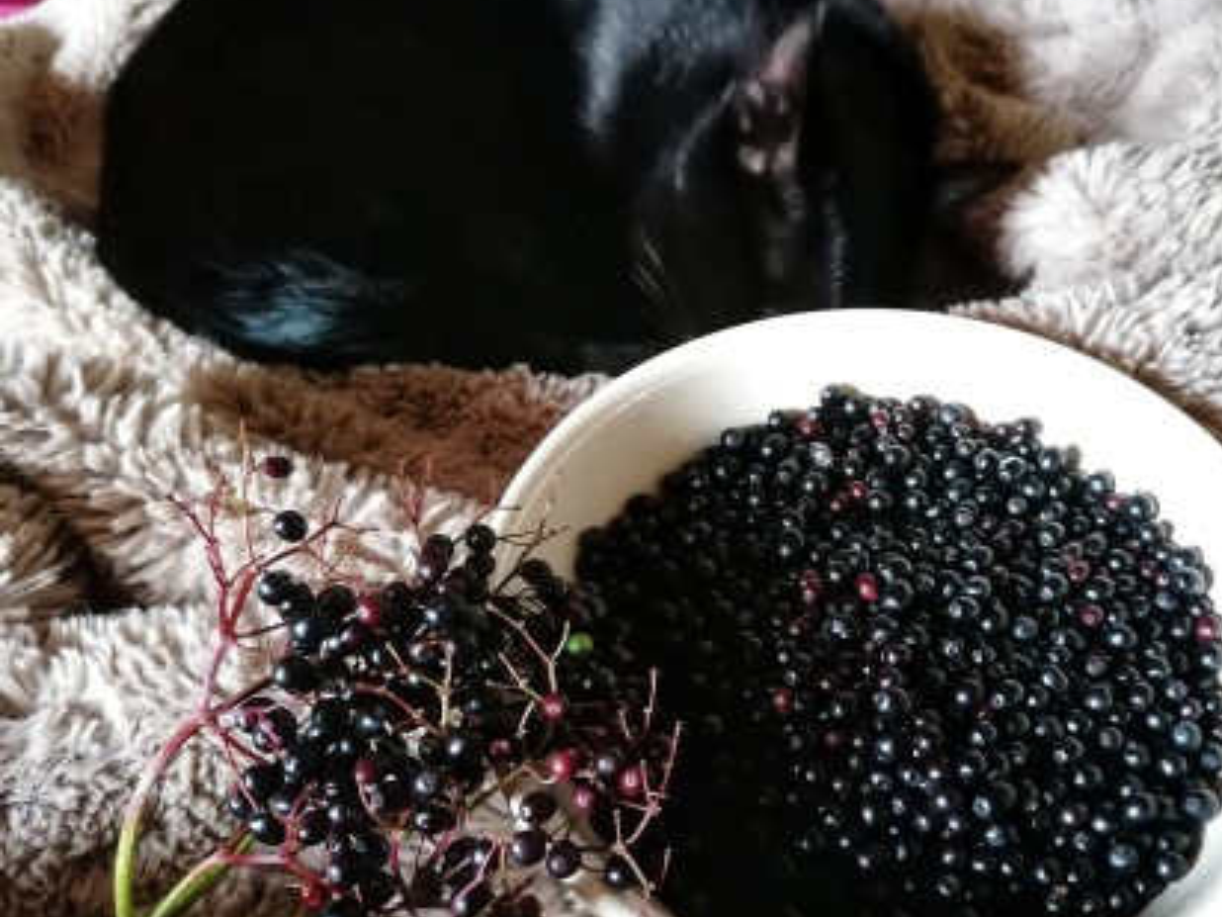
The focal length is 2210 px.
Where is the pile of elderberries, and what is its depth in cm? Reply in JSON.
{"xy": [917, 689], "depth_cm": 40.5}
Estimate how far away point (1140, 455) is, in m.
0.43
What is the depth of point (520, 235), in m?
0.52
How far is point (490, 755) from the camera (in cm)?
35.7
